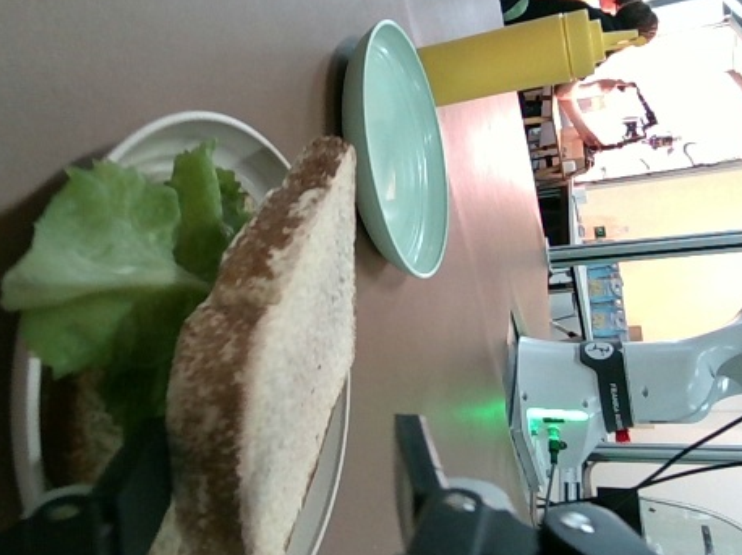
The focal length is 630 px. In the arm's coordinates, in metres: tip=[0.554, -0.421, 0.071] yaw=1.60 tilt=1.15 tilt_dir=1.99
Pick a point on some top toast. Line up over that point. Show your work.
Top toast: at (263, 363)
Where the gripper would land: (284, 445)
Offset right in the picture ≈ -0.023 m
Offset up in the picture ≈ 0.021 m
Picture right, in the arm's axes = (cos(yaw), sin(yaw)) = (cos(1.60), sin(1.60)) = (-0.029, 1.000)
Picture up, in the arm's axes = (-sin(yaw), cos(yaw)) = (-1.000, -0.029)
Move = offset right · picture right + offset up · picture up = -0.023 · (-0.029, 1.000) + 0.021 · (-1.000, -0.029) = (-0.020, -0.024) m
Target = tip + move = (0.554, -0.421) + (-0.020, -0.024) = (0.534, -0.445) m
Distance to move = √((-0.020)² + (-0.024)²) = 0.031 m
Already lined up (within 0.02 m)? 0.031 ≥ 0.02, so no
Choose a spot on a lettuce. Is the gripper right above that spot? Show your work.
Lettuce: at (107, 259)
Where the gripper would land: (284, 445)
Offset right in the picture ≈ -0.034 m
Offset up in the picture ≈ 0.048 m
Picture right, in the arm's axes = (cos(yaw), sin(yaw)) = (cos(1.60), sin(1.60)) = (-0.029, 1.000)
Picture up, in the arm's axes = (-sin(yaw), cos(yaw)) = (-1.000, -0.029)
Move = offset right · picture right + offset up · picture up = -0.034 · (-0.029, 1.000) + 0.048 · (-1.000, -0.029) = (-0.047, -0.035) m
Target = tip + move = (0.554, -0.421) + (-0.047, -0.035) = (0.507, -0.456) m
Distance to move = √((-0.047)² + (-0.035)²) = 0.059 m
Lined up (within 0.02 m)? 0.059 ≥ 0.02, so no
